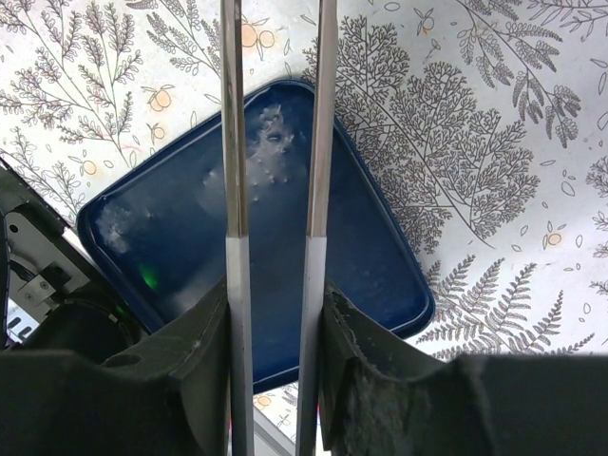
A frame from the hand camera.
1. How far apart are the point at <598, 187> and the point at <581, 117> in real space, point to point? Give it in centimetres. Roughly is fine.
Around 4 centimetres.
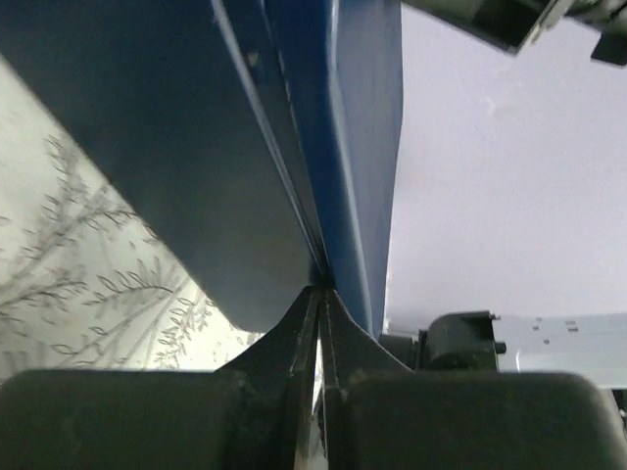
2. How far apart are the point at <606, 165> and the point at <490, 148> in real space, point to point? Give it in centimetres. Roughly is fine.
Around 16 centimetres.
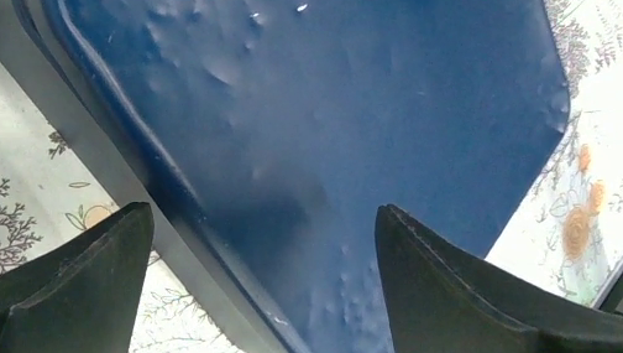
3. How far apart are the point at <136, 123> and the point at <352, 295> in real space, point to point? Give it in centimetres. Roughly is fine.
Around 9 centimetres.
